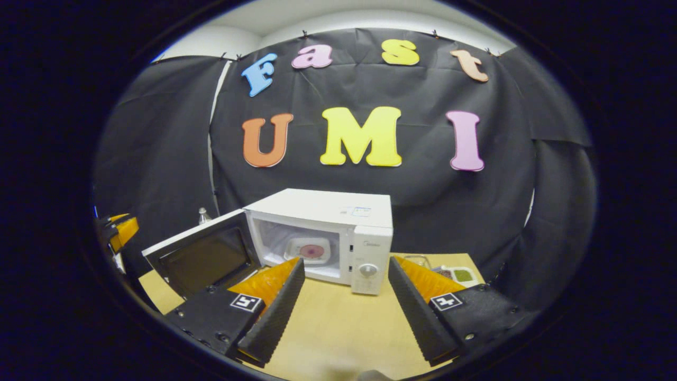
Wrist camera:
In this photo, of the food near (311, 250) and the wooden table near (338, 318), the one closer to the camera is the wooden table.
From where the picture was taken, the door near (204, 256) is about 30 cm away.
distance from the door near (204, 256) to the food near (311, 250) is roughly 37 cm
Of point (327, 265) and point (317, 188), the camera is closer to point (327, 265).
In the real scene, point (455, 136) and point (426, 160) are separated by 20 cm, point to point.
In the comparison between point (426, 160) and point (277, 157), the closer to the camera is point (426, 160).
Along the camera's viewing axis, point (455, 136) is 58 cm out.
